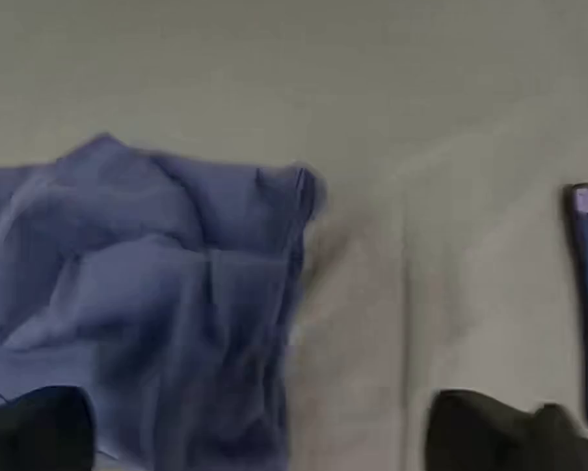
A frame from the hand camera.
Find the distance between the surface at 492,245 and the camera. In cm, please. Return JSON.
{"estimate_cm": 19.4}

the depth at the surface at 358,10? In cm, please. Return JSON.
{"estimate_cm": 26.9}

What is the distance between the camera and the surface at 539,48? In cm, please. Return JSON.
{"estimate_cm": 25.7}

How far is it from the surface at 138,135 over to the surface at 370,58? In cm, please. Return JSON.
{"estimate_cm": 17.0}

